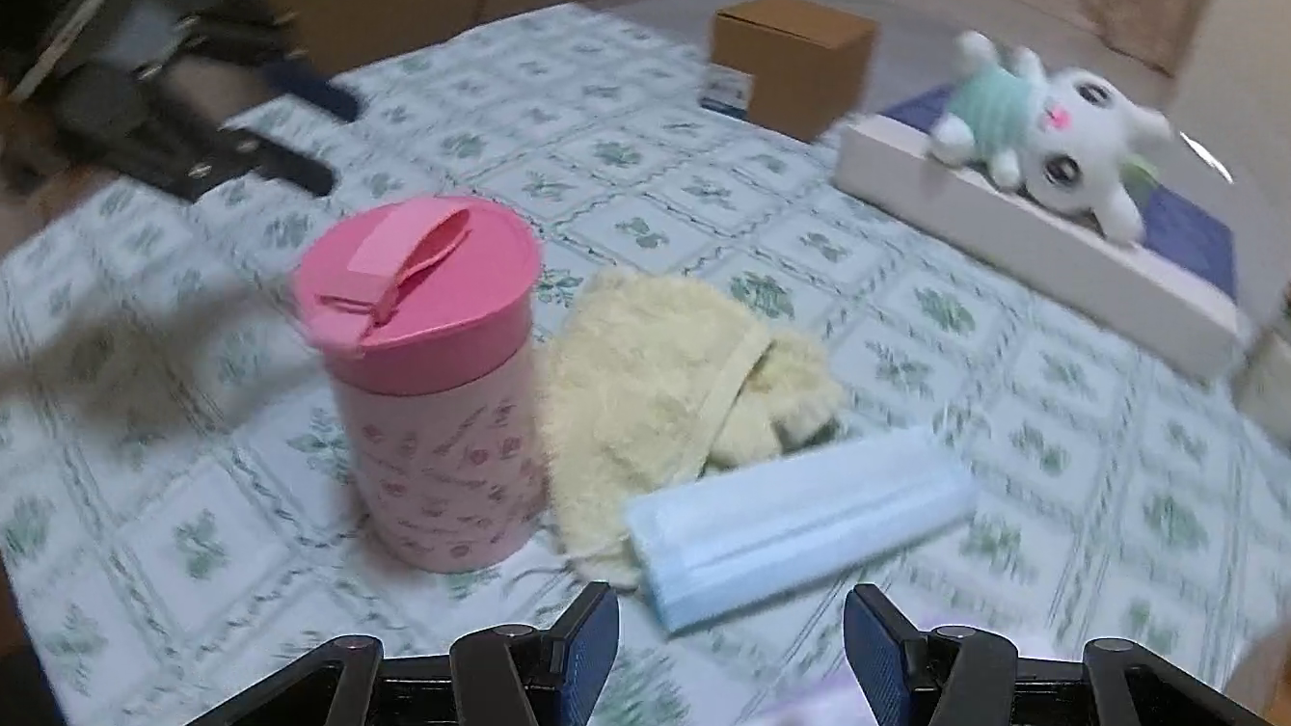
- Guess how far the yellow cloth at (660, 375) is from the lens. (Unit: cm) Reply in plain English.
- The estimated depth of the yellow cloth at (660, 375) from the camera is 33.3 cm.
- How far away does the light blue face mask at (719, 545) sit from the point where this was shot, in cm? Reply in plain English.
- The light blue face mask at (719, 545) is at a depth of 29.4 cm.
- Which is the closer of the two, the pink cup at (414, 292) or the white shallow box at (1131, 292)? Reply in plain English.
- From the camera's viewpoint, the closer of the pink cup at (414, 292) and the white shallow box at (1131, 292) is the pink cup.
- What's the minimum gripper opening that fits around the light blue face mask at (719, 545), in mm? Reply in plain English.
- For the light blue face mask at (719, 545), the width is 56 mm.
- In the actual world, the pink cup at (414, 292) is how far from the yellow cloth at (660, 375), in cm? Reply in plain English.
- From the pink cup at (414, 292) to the yellow cloth at (660, 375) it is 13.9 cm.
